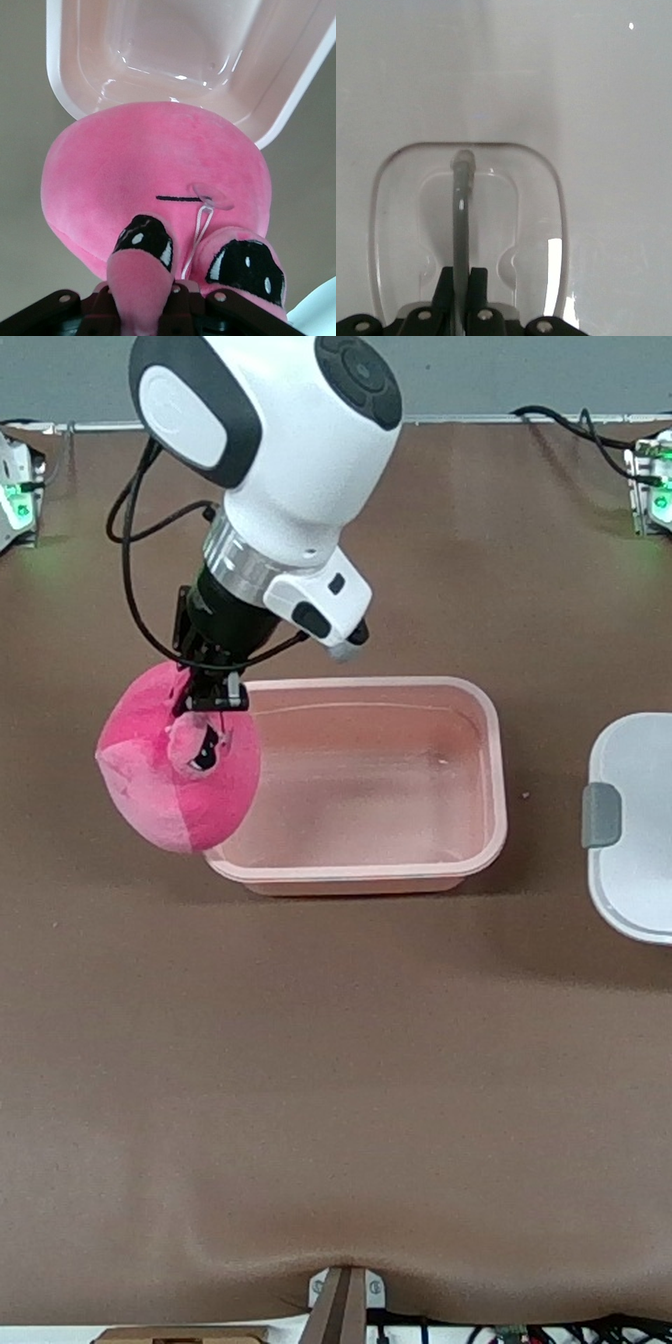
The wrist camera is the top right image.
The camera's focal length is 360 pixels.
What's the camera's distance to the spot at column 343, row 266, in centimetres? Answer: 17 centimetres
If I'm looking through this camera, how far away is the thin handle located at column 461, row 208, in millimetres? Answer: 161 millimetres
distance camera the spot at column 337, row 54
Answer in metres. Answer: 0.15 metres
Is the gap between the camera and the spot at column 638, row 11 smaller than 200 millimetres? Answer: Yes
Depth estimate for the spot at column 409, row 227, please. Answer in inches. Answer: 7 inches
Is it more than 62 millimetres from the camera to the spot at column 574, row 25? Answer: Yes
